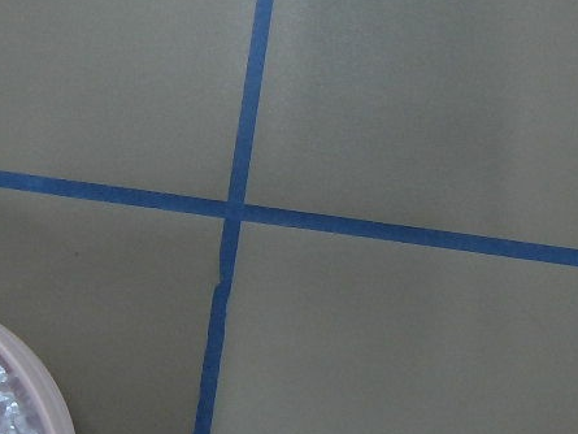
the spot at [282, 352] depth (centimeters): 35.1
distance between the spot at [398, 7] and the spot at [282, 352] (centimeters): 21.9
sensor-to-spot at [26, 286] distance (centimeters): 35.4
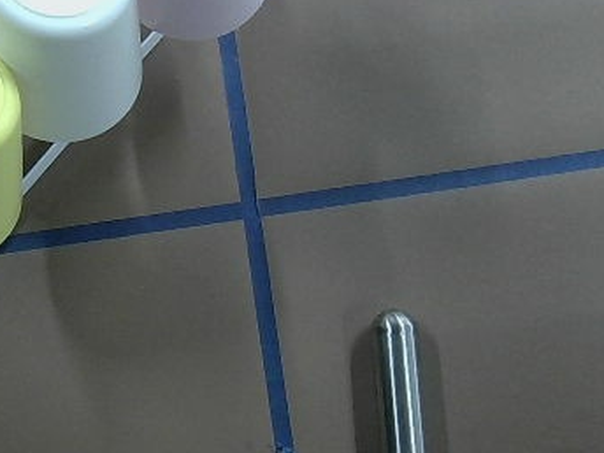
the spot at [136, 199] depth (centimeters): 44.3
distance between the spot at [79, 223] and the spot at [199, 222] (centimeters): 6.6
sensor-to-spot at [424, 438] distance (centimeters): 43.5
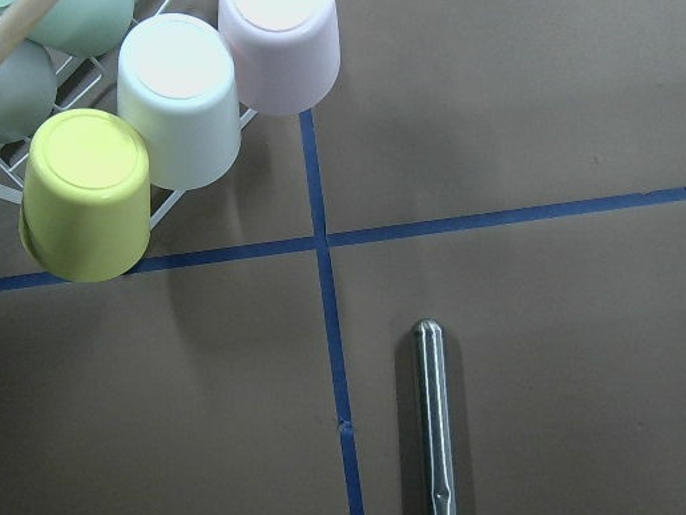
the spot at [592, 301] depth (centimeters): 44.9
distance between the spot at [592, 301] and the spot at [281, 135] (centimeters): 25.4
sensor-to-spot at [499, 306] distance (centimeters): 44.8
